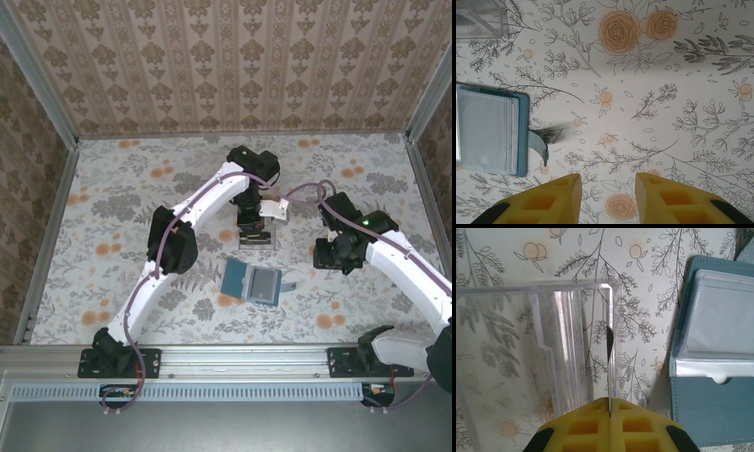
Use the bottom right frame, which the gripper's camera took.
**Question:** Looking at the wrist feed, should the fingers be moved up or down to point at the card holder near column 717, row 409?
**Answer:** Down, in the camera frame.

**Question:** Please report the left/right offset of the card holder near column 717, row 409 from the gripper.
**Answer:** Approximately 3.7 inches right.

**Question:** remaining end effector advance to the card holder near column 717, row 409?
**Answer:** The card holder near column 717, row 409 is 1.8 inches ahead.

